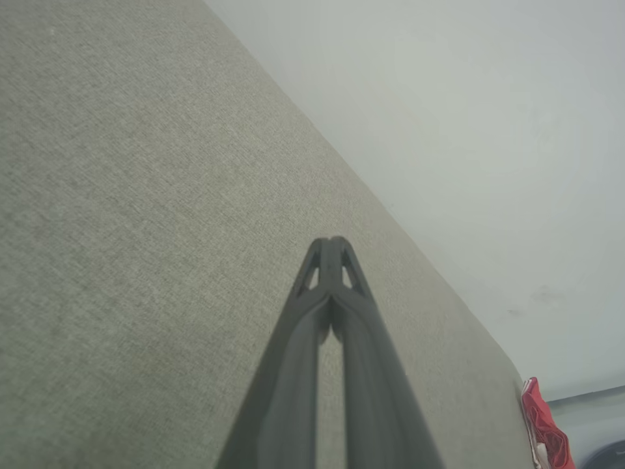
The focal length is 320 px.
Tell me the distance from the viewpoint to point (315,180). 13.2 inches
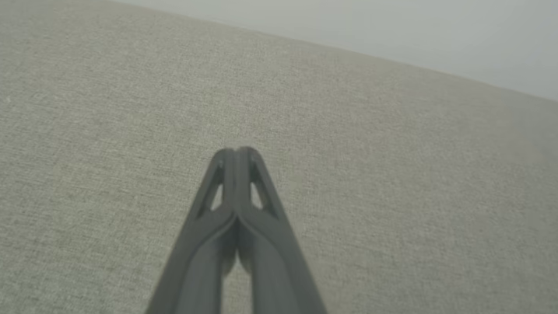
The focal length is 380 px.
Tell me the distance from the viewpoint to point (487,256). 10.0 inches
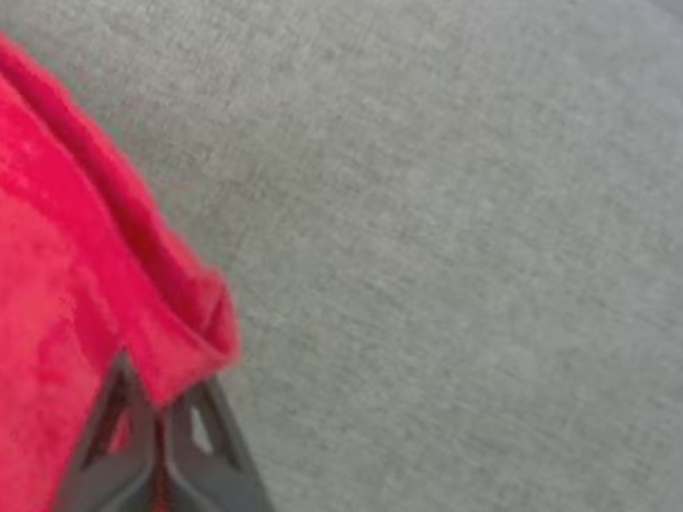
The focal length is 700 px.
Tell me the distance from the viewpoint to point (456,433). 6.3 inches
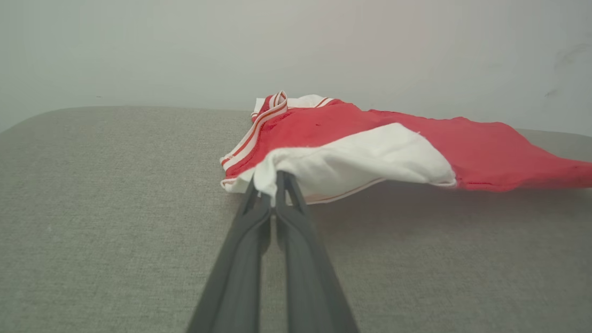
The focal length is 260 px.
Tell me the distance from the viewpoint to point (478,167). 10.9 inches
